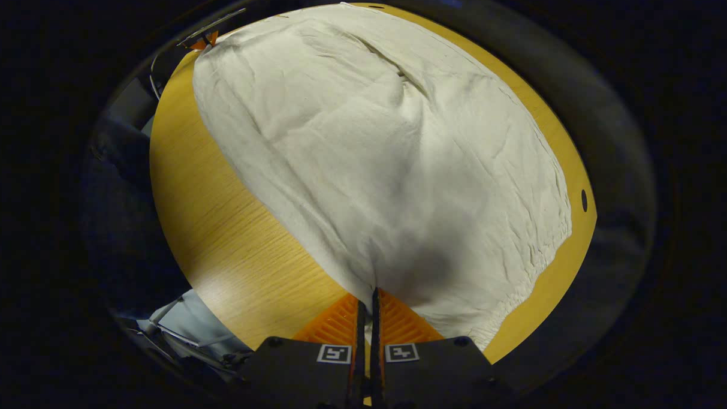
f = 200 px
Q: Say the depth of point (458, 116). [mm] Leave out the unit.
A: 158
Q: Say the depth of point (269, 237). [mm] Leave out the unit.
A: 138
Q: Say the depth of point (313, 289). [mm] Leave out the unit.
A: 137
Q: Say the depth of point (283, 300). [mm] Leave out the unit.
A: 134
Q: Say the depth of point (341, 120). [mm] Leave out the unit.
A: 147
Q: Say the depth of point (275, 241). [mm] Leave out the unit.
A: 138
